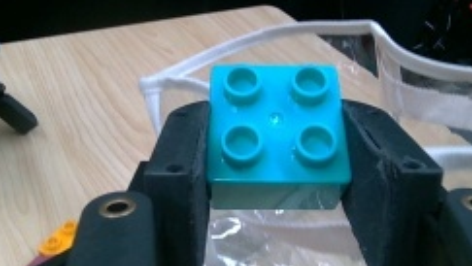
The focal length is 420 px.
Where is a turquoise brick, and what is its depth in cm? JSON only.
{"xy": [276, 134], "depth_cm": 9.8}
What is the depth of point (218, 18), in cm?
67.3
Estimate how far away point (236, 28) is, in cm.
65.5
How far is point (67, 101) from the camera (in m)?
0.46
